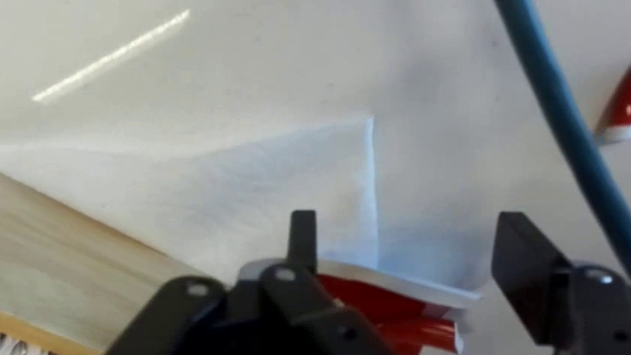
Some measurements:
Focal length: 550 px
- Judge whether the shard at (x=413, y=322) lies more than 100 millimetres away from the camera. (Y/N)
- Y
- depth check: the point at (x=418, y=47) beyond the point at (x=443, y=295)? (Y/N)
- N
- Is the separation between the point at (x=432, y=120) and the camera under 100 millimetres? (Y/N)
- N
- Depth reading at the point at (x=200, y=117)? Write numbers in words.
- Two hundred three millimetres
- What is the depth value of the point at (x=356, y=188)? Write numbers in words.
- Two hundred twenty-three millimetres
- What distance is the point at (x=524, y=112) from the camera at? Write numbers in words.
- Two hundred fifteen millimetres
